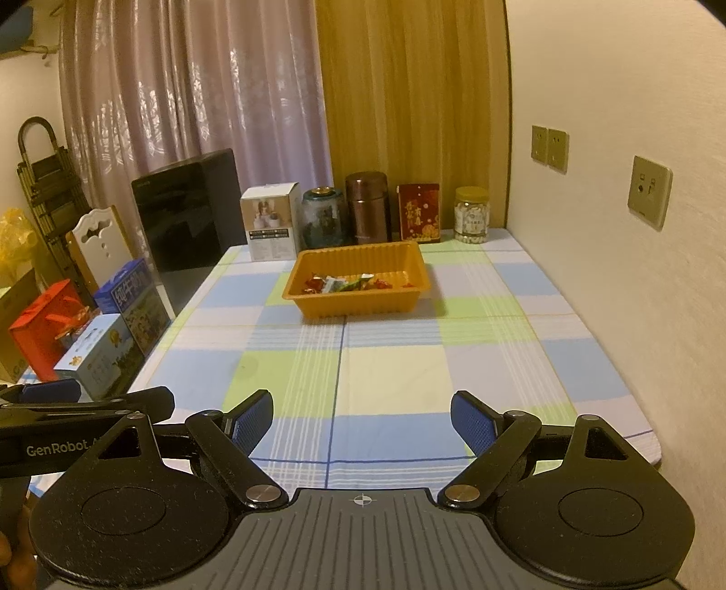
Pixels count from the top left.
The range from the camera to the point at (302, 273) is 719 millimetres.
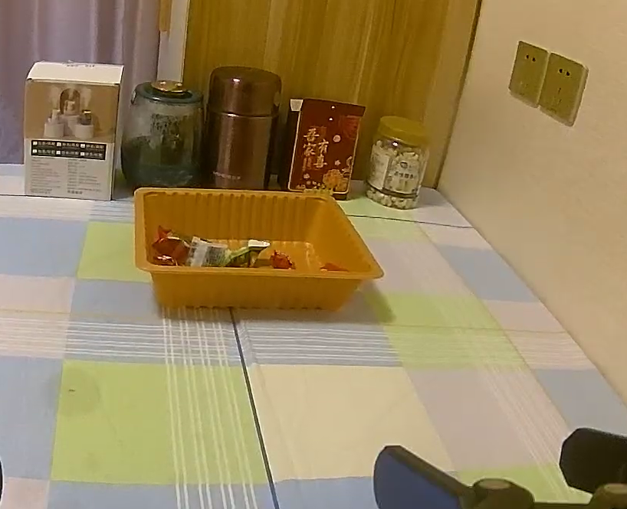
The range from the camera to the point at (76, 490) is 377 millimetres.
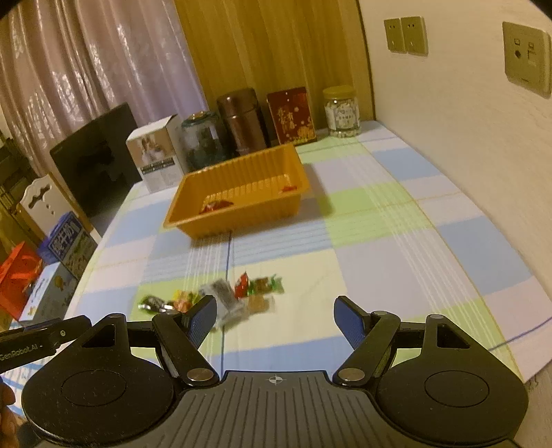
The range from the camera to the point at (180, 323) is 92 millimetres.
